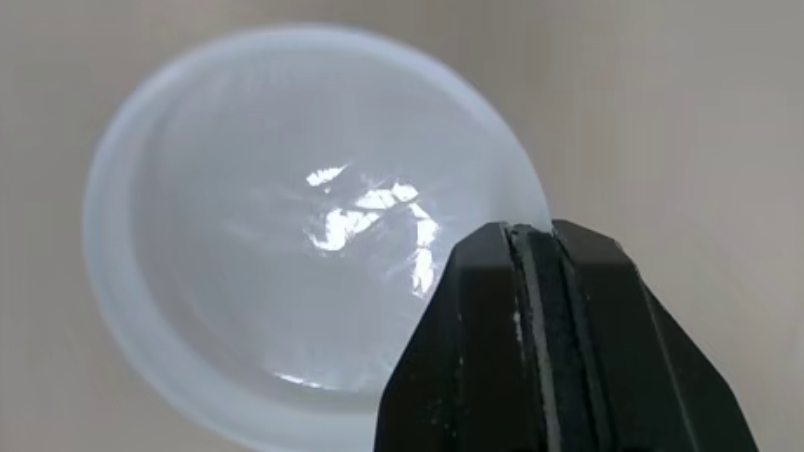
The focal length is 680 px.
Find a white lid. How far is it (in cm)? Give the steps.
Pixel: (286, 186)
Edge pixels: (159, 392), (423, 54)
Span in pixels = sqrt((423 - 159)**2 + (392 - 54)**2) = 429 px
Physical span ~ 7.1 cm
Distance from the camera = focal length * physical span / span in pixels = 680 * 7.1 / 429 = 11.3 cm
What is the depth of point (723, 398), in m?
0.062
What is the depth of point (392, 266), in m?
0.115
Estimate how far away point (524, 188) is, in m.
0.111
